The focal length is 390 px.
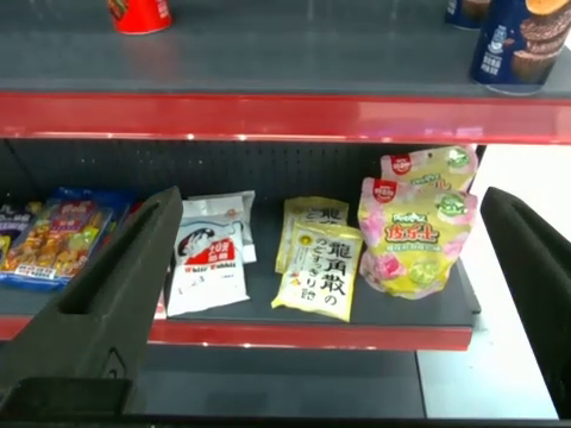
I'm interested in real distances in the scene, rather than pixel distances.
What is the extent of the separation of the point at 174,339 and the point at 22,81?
465 mm

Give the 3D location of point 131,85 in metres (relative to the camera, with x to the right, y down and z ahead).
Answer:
(-0.133, -0.112, 0.347)

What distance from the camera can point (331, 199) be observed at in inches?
32.67

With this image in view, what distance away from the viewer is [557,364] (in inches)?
3.37

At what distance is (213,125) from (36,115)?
0.514 feet

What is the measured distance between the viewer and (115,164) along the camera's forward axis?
80.6cm

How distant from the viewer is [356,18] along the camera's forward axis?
0.470 metres

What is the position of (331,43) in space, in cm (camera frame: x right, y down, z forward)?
(5.0, -18.1, 41.3)

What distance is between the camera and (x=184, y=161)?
2.578 feet

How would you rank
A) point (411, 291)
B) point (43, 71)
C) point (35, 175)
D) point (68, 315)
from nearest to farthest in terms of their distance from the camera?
point (68, 315) → point (43, 71) → point (411, 291) → point (35, 175)

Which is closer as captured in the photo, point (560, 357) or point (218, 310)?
point (560, 357)

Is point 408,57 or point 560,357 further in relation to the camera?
point 408,57

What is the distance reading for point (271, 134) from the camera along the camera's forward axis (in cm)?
34.5

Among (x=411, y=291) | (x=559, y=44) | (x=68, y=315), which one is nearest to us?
(x=68, y=315)

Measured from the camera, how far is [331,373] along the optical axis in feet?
3.225

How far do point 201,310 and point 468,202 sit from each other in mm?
458

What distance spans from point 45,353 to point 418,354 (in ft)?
3.616

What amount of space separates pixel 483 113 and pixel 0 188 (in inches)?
38.08

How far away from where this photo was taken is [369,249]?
25.40 inches

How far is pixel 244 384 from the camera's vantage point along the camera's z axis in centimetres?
98.0

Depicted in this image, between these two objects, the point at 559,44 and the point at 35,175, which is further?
the point at 35,175

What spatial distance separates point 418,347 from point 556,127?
0.439 meters

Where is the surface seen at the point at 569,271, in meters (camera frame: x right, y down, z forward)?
(0.066, 0.014, 0.089)
